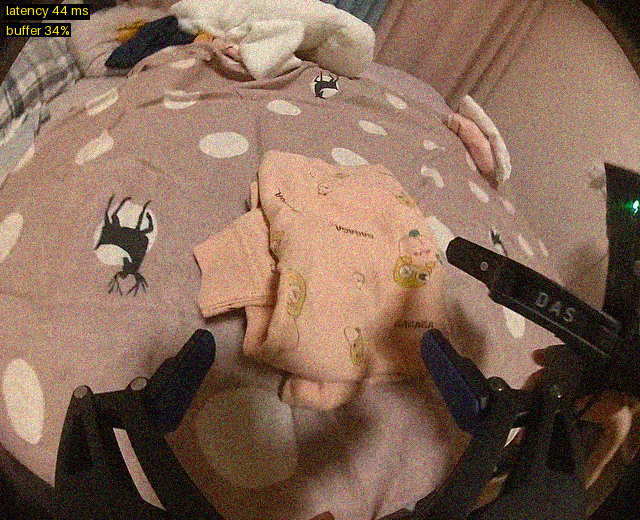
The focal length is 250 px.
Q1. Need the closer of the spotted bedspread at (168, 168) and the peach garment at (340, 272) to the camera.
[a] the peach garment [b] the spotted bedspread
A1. a

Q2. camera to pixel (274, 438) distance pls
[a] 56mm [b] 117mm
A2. b

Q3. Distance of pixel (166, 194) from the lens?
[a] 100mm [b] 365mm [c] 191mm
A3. c

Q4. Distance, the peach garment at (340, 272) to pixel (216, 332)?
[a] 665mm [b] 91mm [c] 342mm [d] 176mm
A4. b

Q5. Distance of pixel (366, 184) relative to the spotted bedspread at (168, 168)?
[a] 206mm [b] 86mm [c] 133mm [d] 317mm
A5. a

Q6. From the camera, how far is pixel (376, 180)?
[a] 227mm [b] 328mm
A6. a

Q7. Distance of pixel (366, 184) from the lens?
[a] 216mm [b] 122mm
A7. a

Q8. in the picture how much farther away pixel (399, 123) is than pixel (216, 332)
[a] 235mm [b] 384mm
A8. b

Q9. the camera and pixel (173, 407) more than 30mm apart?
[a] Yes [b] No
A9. a

